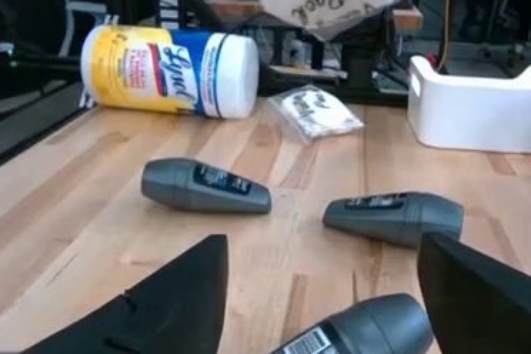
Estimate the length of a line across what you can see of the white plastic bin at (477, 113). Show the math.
Actual size ≈ 8.4 cm
Edge pixels: (497, 150), (501, 79)
Size in pixels = sqrt((501 - 497)^2 + (150 - 79)^2) = 71 px
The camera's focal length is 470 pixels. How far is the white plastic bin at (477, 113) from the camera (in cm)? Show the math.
Distance = focal length * actual size / size in pixels = 470 * 8.4 / 71 = 55.6 cm
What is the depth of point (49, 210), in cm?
40.1
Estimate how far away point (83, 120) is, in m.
0.594
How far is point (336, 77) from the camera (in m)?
0.718
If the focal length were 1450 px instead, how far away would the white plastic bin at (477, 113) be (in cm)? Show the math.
Distance = focal length * actual size / size in pixels = 1450 * 8.4 / 71 = 171.5 cm
